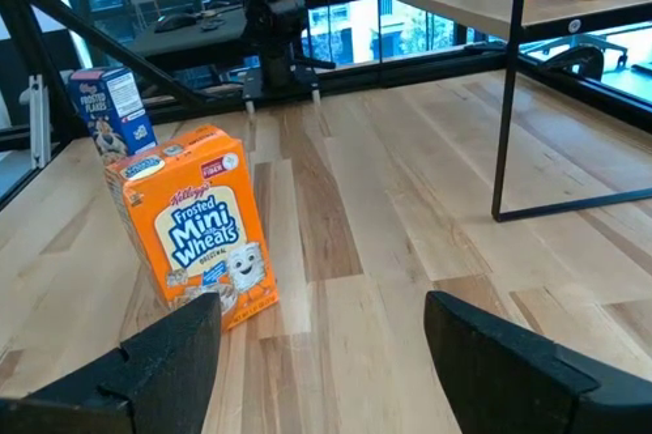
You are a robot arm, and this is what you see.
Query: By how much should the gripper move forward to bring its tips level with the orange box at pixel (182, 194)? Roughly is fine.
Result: 13 cm
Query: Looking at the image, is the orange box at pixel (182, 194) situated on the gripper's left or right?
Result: left
